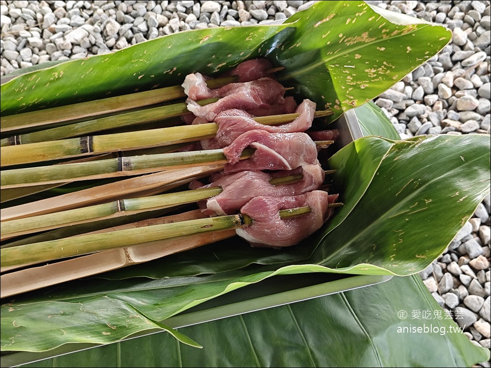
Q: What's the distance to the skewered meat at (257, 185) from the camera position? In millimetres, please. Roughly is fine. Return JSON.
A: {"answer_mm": 517}
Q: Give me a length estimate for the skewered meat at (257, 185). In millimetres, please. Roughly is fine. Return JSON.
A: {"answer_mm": 110}
